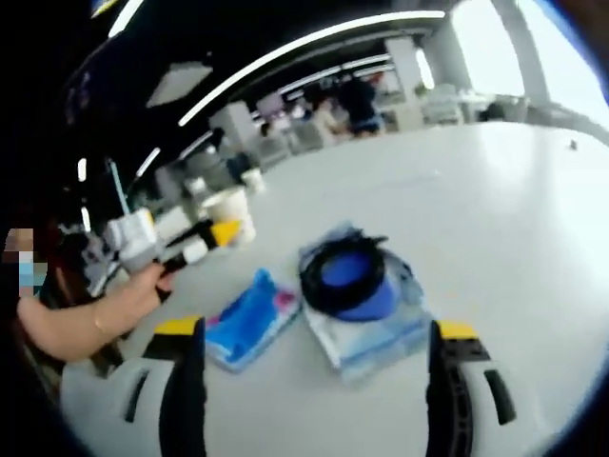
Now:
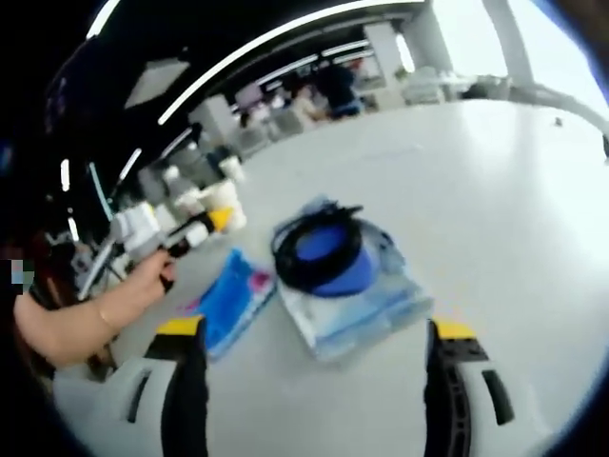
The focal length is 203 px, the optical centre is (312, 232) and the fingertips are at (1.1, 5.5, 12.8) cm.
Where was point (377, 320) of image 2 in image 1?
[395, 346]
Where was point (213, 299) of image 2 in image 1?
[238, 315]
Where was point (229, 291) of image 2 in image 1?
[254, 308]
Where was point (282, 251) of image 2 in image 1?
[307, 274]
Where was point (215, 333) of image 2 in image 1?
[238, 347]
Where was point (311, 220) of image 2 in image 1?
[336, 246]
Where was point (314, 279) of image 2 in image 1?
[338, 304]
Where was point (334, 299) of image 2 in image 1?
[356, 324]
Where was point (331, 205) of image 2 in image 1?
[356, 233]
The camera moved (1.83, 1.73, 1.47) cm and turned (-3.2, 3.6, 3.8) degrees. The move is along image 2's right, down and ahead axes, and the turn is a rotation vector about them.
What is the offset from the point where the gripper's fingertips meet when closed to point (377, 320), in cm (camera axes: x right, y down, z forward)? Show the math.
Same point in image 1: (395, 346)
Lens distortion: too large to triangulate
Depth by eye ≈ 13.9 cm
Right of the camera ≈ 4.9 cm
Down from the camera ≈ 6.7 cm
From the fingertips = (right, down, depth) - fingertips = (4.9, 6.7, 13.9) - (1.1, 5.5, 12.8) = (3.8, 1.2, 1.1) cm
Between the fingers? maybe
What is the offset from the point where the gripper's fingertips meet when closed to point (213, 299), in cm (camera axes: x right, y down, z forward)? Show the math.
Same point in image 1: (238, 315)
Lens distortion: too large to triangulate
Depth by eye ≈ 20.9 cm
Right of the camera ≈ -11.6 cm
Down from the camera ≈ 7.8 cm
From the fingertips = (right, down, depth) - fingertips = (-11.6, 7.8, 20.9) - (1.1, 5.5, 12.8) = (-12.7, 2.3, 8.1) cm
Between the fingers? no
